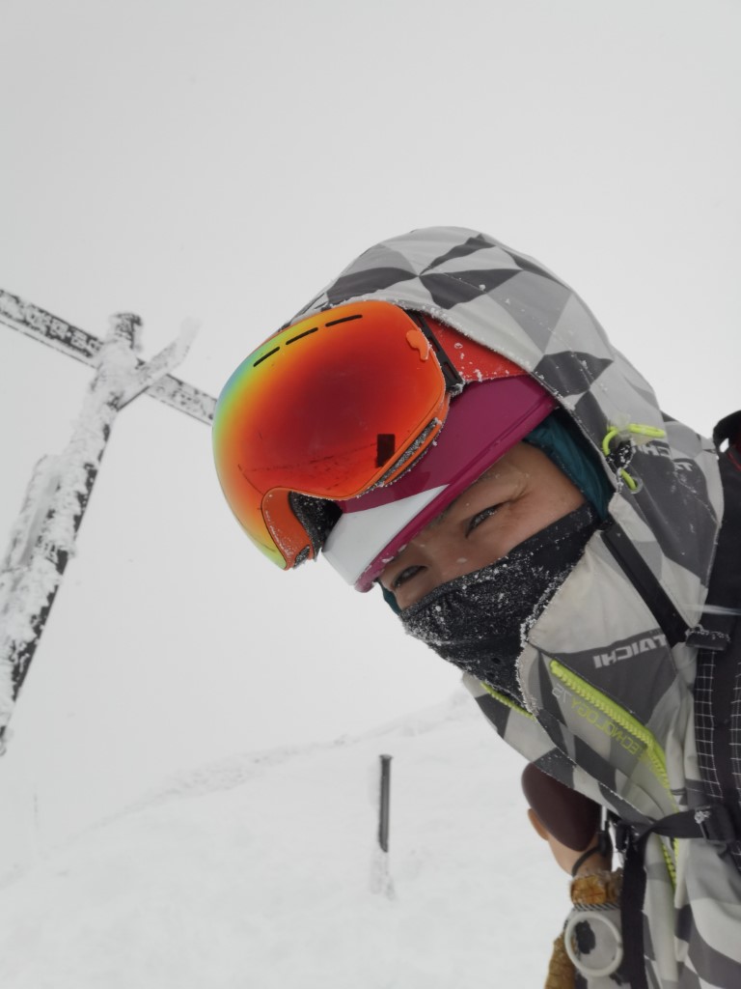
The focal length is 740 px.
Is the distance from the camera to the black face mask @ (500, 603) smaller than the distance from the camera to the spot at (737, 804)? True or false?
False.

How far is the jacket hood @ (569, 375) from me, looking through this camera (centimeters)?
47.2 cm.

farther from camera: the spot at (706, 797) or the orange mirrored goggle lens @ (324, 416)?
The orange mirrored goggle lens @ (324, 416).

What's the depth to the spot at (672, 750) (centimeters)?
39.3 cm.

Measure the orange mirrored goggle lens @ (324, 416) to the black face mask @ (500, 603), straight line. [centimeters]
15.8 cm.

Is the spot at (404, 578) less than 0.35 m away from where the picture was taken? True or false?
False.

